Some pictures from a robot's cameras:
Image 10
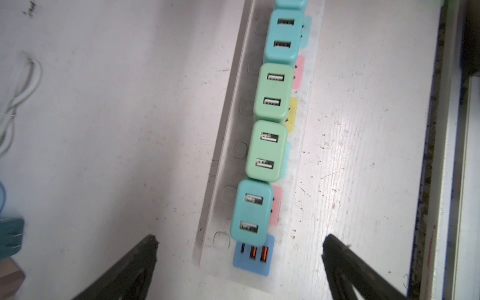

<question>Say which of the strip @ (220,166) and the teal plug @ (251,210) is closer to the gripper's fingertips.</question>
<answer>teal plug</answer>
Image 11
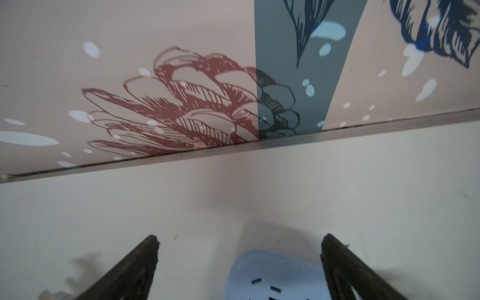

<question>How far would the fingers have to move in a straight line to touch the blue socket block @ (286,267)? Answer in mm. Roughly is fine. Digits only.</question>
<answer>63</answer>
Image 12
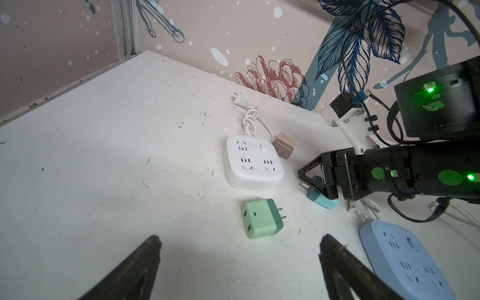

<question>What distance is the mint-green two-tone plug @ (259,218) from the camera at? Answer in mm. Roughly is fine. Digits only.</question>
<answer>220</answer>
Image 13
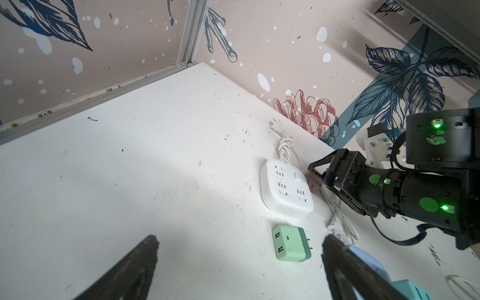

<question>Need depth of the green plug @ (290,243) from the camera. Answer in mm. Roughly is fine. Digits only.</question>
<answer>239</answer>
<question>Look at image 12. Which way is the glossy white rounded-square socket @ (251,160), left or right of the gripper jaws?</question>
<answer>right</answer>
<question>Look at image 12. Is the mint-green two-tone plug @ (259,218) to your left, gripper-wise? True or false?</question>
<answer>False</answer>
